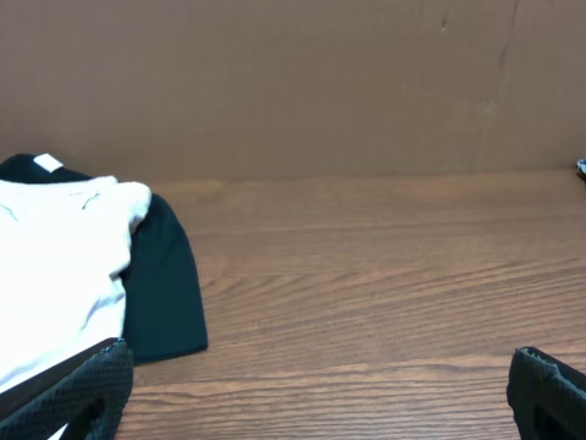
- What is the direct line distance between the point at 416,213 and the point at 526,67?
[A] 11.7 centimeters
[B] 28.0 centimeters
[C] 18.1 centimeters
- [B]
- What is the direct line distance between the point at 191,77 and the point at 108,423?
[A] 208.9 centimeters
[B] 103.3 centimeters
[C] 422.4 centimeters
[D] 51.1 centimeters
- [D]
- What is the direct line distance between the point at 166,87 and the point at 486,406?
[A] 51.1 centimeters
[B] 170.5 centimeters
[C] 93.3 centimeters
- [A]
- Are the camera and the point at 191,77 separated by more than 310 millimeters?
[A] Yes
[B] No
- [A]
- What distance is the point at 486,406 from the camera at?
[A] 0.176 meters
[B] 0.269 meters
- [B]
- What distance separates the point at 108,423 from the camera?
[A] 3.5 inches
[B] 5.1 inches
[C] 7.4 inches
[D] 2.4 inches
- [A]
